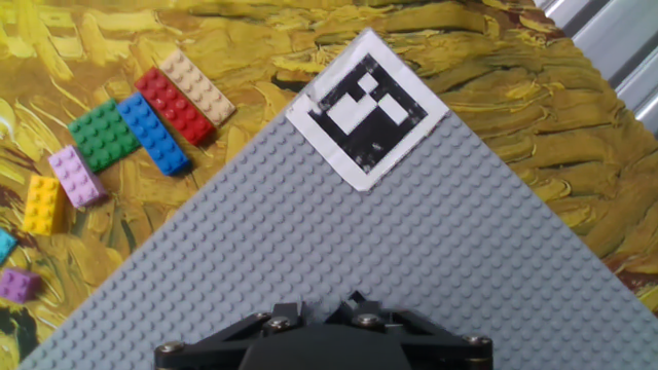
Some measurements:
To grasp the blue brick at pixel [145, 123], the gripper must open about 1.5 centimeters.
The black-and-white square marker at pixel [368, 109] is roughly 7.2 centimeters across.
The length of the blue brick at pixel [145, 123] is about 5.1 centimeters.
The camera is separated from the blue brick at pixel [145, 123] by 26.7 centimeters.
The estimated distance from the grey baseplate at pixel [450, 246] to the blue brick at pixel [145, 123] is 18.9 centimeters.
